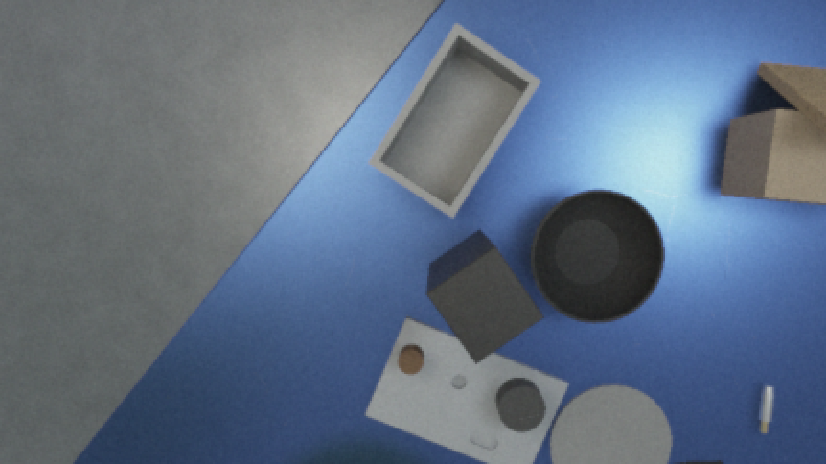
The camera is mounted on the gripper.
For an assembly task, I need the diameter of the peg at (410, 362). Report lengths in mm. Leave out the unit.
19

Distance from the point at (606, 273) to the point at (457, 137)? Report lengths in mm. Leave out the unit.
158

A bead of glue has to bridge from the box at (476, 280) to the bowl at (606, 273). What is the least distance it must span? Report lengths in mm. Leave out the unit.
11

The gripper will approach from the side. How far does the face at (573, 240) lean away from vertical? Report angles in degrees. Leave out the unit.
90

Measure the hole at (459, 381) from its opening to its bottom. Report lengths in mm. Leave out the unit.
6

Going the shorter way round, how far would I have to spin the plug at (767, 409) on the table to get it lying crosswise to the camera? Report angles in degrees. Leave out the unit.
87

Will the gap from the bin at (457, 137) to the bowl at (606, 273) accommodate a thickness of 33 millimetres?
Yes

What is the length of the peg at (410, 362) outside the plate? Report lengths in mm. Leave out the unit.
18

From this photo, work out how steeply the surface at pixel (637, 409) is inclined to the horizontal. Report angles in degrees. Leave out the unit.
0

